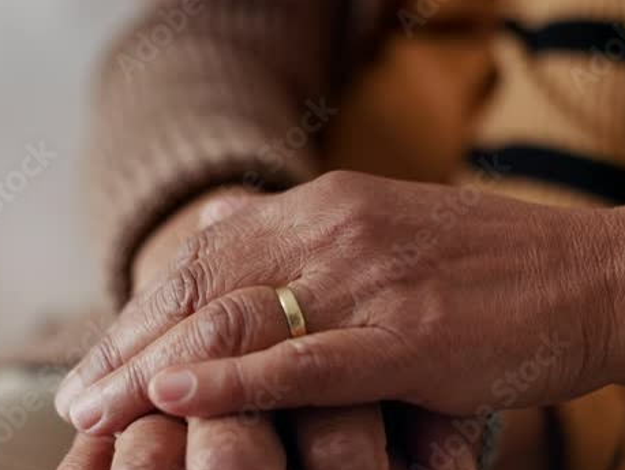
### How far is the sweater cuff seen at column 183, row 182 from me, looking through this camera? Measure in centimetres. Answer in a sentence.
Seen from the camera, the sweater cuff seen at column 183, row 182 lies at a depth of 53.7 cm.

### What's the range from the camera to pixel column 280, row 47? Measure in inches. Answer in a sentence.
Pixel column 280, row 47 appears at a camera distance of 24.6 in.

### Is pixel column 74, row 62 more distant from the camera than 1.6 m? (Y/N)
N

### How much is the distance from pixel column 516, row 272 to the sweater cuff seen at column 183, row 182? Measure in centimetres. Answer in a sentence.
In the real scene, pixel column 516, row 272 and the sweater cuff seen at column 183, row 182 are separated by 19.4 cm, point to point.

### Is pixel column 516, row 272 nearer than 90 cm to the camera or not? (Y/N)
Y

